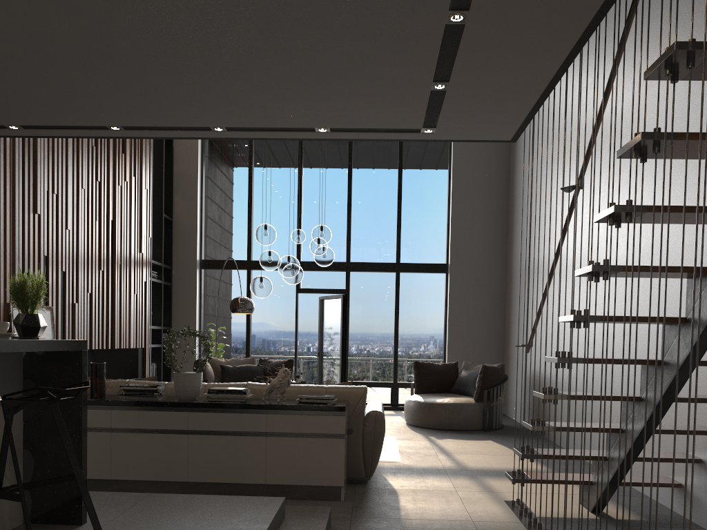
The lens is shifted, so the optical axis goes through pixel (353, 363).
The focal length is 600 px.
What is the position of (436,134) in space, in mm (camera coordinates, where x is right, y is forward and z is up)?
(583, 4271, 1620)

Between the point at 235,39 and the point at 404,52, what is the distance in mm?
848

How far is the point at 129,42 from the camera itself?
3029mm

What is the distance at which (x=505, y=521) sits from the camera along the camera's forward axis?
13.1 ft

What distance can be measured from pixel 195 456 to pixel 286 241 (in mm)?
6673

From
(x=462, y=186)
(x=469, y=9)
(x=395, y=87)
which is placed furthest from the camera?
(x=462, y=186)

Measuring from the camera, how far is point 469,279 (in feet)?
33.3

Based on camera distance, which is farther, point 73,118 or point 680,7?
point 680,7

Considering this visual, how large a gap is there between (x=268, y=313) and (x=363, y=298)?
5.48 feet

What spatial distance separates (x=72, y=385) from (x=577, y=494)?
379 centimetres

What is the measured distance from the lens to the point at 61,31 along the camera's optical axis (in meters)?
2.93

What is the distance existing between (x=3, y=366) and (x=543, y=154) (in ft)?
23.7

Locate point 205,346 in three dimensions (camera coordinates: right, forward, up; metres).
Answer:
(-1.12, 4.57, 0.13)

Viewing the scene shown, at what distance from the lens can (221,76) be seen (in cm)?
341

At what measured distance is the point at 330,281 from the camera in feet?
34.4

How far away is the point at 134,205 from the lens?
828 cm

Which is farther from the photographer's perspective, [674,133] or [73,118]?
[73,118]

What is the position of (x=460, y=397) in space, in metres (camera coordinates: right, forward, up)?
(1.50, 8.50, -0.48)

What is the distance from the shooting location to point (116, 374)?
8.38 meters

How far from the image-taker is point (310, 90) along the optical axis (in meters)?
3.57

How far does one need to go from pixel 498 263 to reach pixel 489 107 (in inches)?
258

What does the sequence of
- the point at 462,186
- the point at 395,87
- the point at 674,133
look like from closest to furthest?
the point at 674,133 → the point at 395,87 → the point at 462,186

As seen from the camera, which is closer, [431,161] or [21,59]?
[21,59]
